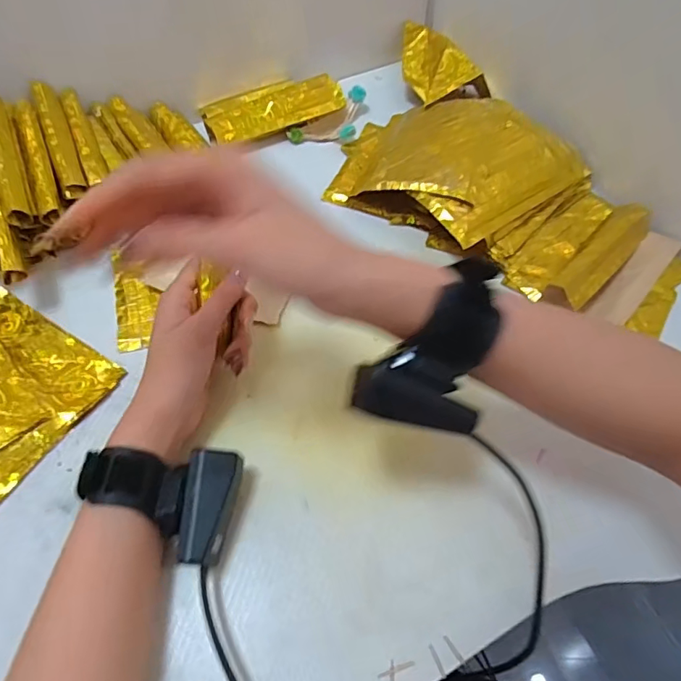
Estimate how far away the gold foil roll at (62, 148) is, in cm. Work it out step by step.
Endpoints: (40, 81), (77, 199)
True size ≈ 10.8 cm
Size in pixels = √((77 - 40)² + (199 - 81)²) = 124 px
Focal length ≈ 510 px
Distance from the camera = focal length × true size / size in pixels = 510 × 10.8 / 124 = 44.4 cm
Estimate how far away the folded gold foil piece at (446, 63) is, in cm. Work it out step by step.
Endpoints: (405, 22), (457, 89)
True size ≈ 9.6 cm
Size in pixels = √((457 - 405)² + (89 - 22)²) = 85 px
Distance from the camera = focal length × true size / size in pixels = 510 × 9.6 / 85 = 57.6 cm
